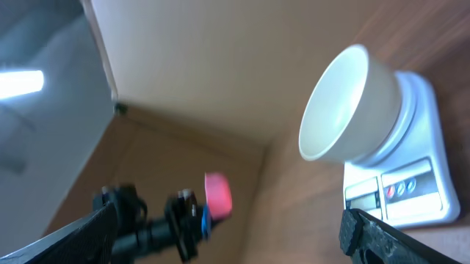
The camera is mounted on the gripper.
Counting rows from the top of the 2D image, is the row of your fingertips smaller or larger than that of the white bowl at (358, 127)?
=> larger
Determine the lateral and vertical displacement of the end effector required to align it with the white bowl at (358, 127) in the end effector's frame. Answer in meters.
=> right by 0.138 meters, then down by 0.034 meters
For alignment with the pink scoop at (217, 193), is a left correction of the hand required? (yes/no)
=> yes
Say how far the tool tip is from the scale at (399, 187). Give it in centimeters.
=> 25.6 centimeters
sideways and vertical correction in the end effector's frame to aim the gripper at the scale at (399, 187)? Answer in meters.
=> right by 0.187 meters, then down by 0.097 meters
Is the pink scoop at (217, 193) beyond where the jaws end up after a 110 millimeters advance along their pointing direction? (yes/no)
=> yes
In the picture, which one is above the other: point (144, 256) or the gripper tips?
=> the gripper tips
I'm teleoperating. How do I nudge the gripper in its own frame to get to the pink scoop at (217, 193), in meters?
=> left by 0.025 meters, then down by 0.175 meters, then forward by 0.230 meters
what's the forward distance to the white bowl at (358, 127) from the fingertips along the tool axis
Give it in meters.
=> 0.171 meters
